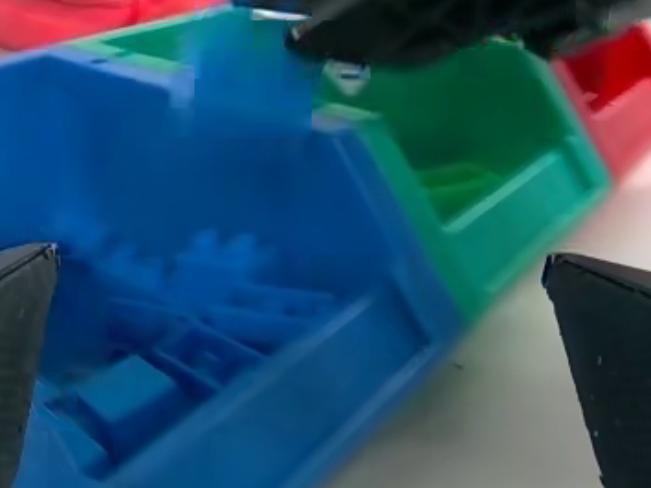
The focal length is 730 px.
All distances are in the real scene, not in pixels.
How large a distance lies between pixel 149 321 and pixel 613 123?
21.2 cm

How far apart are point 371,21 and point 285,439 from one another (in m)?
0.090

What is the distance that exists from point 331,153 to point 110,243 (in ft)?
0.368

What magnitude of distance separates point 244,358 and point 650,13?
0.130m

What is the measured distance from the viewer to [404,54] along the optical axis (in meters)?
0.158

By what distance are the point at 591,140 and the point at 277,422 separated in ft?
0.629

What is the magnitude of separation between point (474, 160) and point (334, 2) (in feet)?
0.591

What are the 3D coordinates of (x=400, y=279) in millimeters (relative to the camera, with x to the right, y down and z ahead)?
(19, 9, 194)

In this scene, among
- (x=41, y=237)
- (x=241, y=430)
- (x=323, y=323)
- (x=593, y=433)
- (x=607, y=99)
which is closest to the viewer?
(x=593, y=433)

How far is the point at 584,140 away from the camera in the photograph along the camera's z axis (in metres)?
0.289

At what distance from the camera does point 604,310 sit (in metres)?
0.091

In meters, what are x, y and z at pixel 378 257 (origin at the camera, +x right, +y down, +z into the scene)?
(0.014, 0.004, 0.198)

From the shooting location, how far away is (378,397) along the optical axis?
178mm

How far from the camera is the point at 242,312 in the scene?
0.204 metres

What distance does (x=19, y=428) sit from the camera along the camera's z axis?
81mm

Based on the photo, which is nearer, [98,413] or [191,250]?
[98,413]

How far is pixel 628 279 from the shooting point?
8.7 centimetres

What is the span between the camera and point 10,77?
0.788ft

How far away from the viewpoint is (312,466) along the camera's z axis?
159mm

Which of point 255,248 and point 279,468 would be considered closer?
point 279,468

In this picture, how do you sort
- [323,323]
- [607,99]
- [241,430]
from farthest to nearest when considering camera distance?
[607,99], [323,323], [241,430]

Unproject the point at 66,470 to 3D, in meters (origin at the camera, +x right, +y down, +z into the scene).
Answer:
(-0.045, 0.039, 0.122)

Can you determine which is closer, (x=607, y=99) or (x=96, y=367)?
(x=96, y=367)
